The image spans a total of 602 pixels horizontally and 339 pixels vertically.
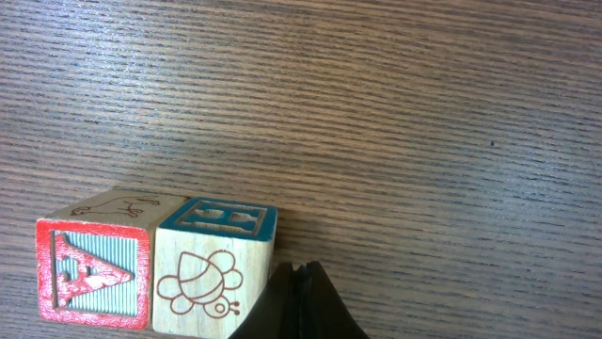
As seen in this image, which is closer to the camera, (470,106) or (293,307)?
(293,307)

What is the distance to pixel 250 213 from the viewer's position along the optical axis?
9.8 centimetres

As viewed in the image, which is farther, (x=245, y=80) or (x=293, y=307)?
(x=245, y=80)

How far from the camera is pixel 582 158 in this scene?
10.4 cm

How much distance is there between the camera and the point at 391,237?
0.110 metres

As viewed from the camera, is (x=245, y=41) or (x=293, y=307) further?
(x=245, y=41)

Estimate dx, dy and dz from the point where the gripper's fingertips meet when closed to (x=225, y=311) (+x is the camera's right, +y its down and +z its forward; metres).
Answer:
(-0.019, 0.004, -0.015)

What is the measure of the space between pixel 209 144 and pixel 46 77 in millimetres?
58

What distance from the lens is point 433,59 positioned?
0.099 m

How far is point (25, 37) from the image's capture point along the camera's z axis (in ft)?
0.323

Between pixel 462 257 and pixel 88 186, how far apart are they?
0.449 feet

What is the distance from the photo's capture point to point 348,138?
10.3 cm

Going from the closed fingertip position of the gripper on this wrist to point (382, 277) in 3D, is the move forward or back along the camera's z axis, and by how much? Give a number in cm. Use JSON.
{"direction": "forward", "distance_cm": 1.7}

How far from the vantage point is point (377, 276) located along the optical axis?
0.112m

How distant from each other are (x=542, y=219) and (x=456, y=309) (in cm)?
4.5

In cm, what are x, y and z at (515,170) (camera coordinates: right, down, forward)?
(7.4, 0.0, 10.5)

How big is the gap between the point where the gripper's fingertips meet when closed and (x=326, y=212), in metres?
0.025

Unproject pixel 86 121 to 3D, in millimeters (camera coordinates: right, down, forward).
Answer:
(-73, -17, 103)

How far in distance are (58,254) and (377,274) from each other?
9.9 centimetres

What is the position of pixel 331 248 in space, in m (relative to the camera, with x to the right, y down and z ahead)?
(0.011, 0.028, 0.110)

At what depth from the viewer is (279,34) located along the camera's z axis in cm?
9.8

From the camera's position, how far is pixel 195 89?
0.101 meters

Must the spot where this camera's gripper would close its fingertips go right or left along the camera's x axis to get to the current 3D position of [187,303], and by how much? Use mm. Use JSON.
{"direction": "left", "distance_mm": 29}

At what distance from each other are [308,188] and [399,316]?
0.201ft
